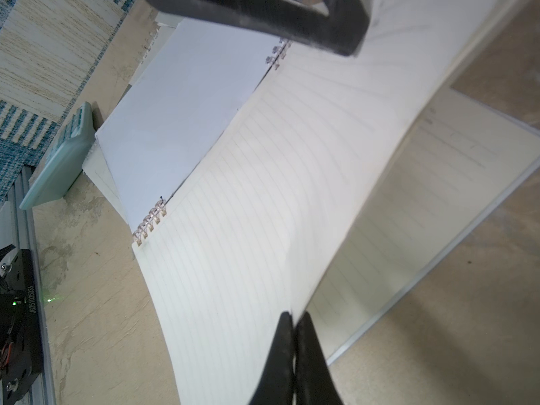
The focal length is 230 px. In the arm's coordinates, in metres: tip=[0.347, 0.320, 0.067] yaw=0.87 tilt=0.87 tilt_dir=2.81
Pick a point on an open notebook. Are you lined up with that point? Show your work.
Open notebook: pixel (456, 182)
Spot straight below the gripper: (327, 317)
Error right in the picture ≈ 0.078 m
Error up in the picture ≈ 0.067 m
Picture right, in the arm's axes = (cos(yaw), sin(yaw)) = (cos(0.87), sin(0.87)) = (0.645, 0.764)
Picture up, in the arm's axes = (-sin(yaw), cos(yaw)) = (-0.764, 0.645)
Move = error right × picture right + error up × picture up = 0.078 × (0.645, 0.764) + 0.067 × (-0.764, 0.645) = (-0.001, 0.103) m
New position = tip + move = (0.347, 0.320) + (-0.001, 0.103) = (0.346, 0.423) m
Length of the move = √((-0.001)² + 0.103²) = 0.103 m
Lined up (within 0.02 m)? 0.103 ≥ 0.02, so no
